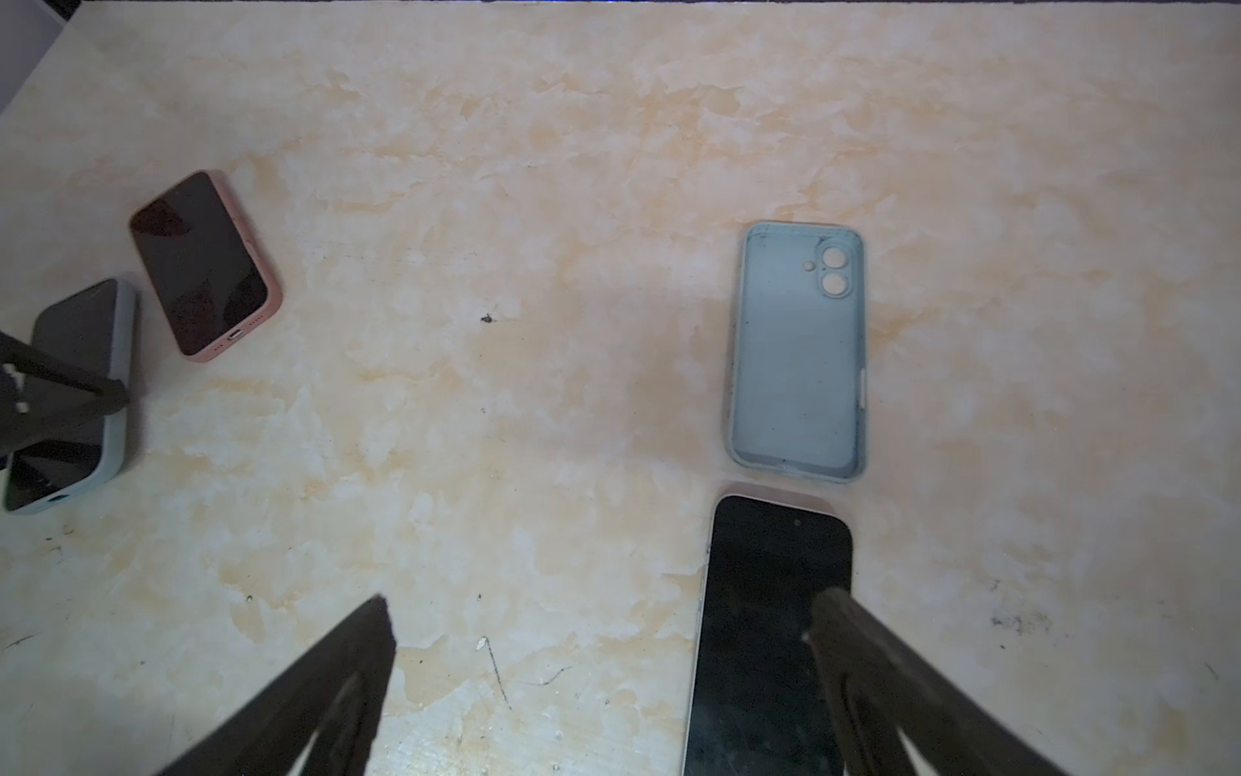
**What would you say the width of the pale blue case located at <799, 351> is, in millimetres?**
76 mm

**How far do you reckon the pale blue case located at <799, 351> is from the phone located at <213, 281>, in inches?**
16.2 in

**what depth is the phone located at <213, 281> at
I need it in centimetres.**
31.7 cm

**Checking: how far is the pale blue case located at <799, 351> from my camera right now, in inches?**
10.4 in

